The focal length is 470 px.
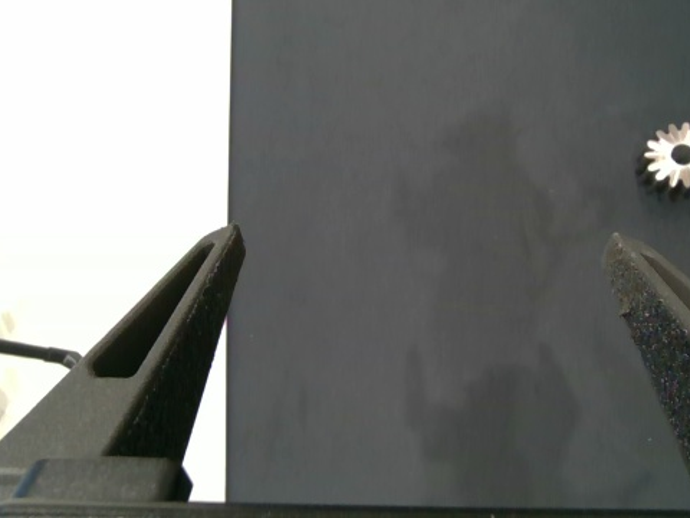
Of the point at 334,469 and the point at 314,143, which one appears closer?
the point at 334,469

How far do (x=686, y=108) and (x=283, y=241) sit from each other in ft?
1.197

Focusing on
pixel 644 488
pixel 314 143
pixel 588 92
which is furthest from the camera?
pixel 314 143

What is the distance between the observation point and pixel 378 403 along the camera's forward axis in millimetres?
397

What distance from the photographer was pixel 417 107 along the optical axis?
17.04 inches

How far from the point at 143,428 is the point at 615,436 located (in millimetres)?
364

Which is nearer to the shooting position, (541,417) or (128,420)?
(128,420)

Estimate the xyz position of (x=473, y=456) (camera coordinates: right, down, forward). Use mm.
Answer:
(103, 158, 365)

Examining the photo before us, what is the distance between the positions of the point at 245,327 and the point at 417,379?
0.561 feet

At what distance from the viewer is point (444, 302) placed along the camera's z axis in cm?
39.3

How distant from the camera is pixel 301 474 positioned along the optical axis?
16.10 inches

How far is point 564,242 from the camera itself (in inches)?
14.48

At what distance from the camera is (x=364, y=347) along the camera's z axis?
41.0cm

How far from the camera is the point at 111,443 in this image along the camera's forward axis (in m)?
0.070

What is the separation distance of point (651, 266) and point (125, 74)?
0.609 meters

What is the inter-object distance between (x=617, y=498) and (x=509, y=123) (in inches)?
12.26

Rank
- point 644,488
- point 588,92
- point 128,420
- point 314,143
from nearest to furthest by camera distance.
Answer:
point 128,420
point 644,488
point 588,92
point 314,143

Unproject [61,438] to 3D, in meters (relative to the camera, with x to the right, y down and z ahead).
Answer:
(-0.041, 0.026, 0.071)

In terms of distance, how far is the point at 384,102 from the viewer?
1.460 feet

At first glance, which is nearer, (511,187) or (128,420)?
(128,420)

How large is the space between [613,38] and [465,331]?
0.285 meters

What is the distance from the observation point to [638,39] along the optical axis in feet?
1.230

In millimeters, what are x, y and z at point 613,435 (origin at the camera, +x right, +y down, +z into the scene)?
(202, 133, 333)
